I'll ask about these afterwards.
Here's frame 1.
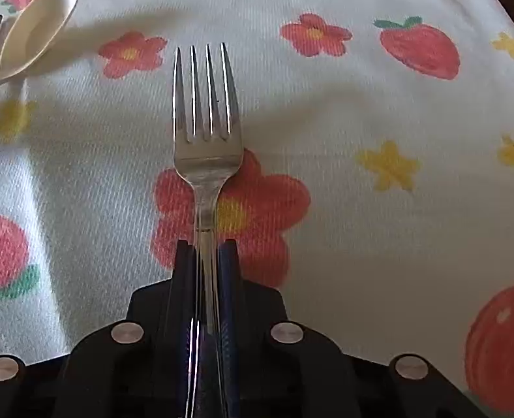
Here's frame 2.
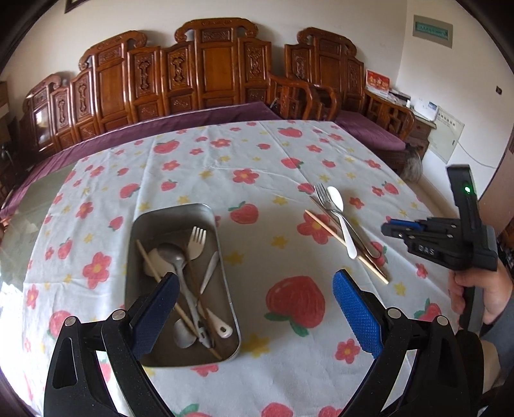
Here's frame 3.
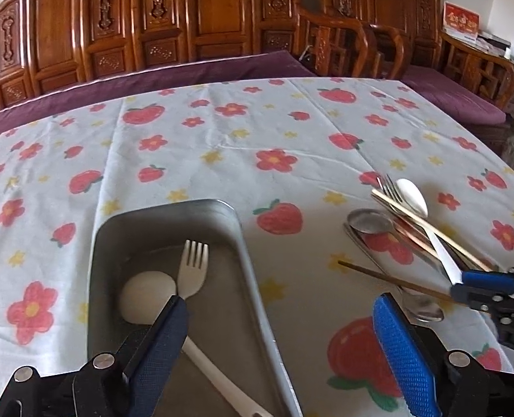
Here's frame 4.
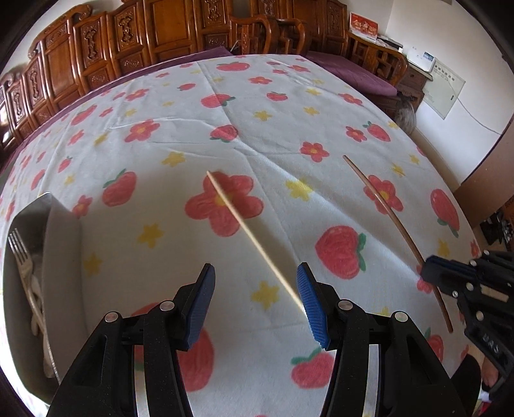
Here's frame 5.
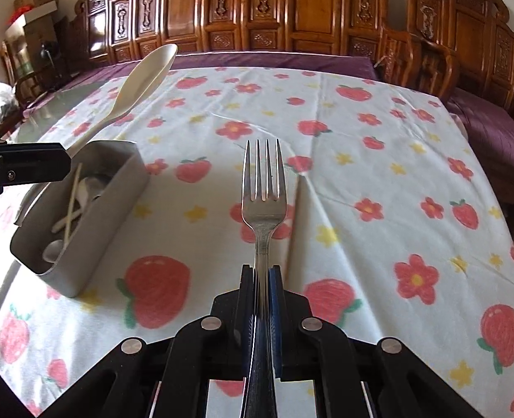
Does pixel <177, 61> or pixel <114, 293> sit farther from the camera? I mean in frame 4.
pixel <177, 61>
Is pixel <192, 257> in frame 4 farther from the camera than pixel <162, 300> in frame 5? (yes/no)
no
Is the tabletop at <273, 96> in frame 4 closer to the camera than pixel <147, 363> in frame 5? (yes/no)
no
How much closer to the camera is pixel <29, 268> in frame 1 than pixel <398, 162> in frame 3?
28.6 cm
